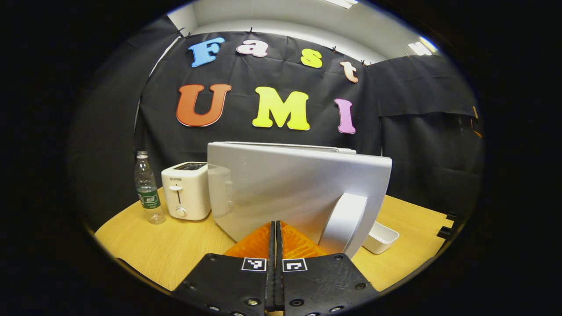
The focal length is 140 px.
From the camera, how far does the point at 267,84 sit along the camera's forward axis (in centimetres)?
73.2

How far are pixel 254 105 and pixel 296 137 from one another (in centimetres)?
31.5

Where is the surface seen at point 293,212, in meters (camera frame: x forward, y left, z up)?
(0.143, -0.016, -0.065)

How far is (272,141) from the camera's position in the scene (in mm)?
763

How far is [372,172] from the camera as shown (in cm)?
10.0

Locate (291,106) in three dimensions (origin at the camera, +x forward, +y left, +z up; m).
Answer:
(0.776, -0.082, 0.363)

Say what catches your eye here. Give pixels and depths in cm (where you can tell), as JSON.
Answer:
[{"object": "empty white tray", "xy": [381, 237]}, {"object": "clear water bottle", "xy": [147, 188]}, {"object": "white toaster", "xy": [186, 191], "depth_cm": 29.1}]

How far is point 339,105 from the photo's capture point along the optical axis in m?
0.83

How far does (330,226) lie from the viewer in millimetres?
95

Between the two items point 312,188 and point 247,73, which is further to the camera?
point 247,73

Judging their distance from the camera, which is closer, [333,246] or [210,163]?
[333,246]

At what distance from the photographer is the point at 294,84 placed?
77.5 centimetres

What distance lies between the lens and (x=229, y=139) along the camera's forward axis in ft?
2.29

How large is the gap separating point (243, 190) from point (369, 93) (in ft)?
4.35

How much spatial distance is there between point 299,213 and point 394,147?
114.5 cm

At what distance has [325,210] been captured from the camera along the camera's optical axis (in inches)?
4.82

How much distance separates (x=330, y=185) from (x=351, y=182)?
0.064 feet

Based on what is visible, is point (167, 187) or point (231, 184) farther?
point (167, 187)
